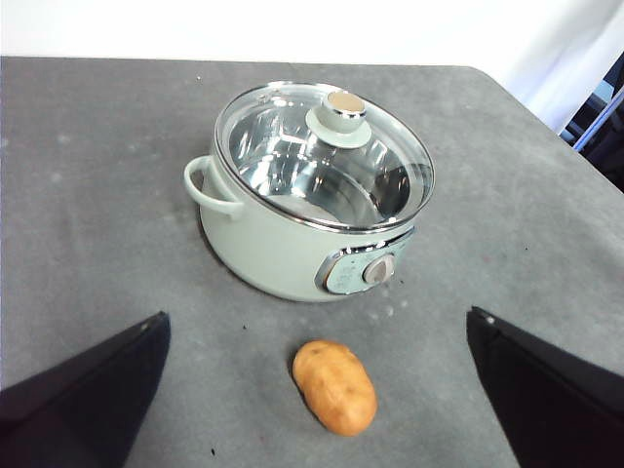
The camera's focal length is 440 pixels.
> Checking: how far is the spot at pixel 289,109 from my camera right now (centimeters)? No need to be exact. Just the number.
52
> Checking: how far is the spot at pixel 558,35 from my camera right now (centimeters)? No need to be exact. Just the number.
121
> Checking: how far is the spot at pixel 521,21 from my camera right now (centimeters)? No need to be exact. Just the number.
111
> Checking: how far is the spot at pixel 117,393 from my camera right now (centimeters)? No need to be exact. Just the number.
10
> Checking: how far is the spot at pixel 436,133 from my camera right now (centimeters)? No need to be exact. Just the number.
86
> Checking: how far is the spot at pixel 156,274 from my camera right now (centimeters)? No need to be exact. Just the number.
48
